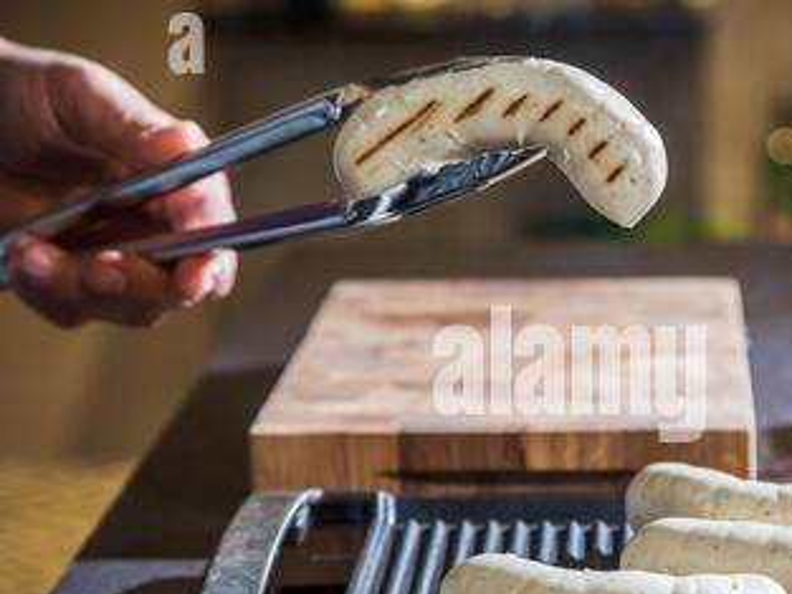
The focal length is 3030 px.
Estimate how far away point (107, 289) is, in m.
1.457
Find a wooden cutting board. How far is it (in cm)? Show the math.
Position in the image: (525, 390)
Edge pixels: (261, 410), (747, 365)
Span in pixels = √((747 - 261)² + (410 - 365)²) = 488 px
Real span ≈ 22.7 cm
Distance = focal length · real span / span in pixels = 3030 · 22.7 / 488 = 140.9 cm
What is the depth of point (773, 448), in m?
1.424
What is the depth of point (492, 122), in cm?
113.2
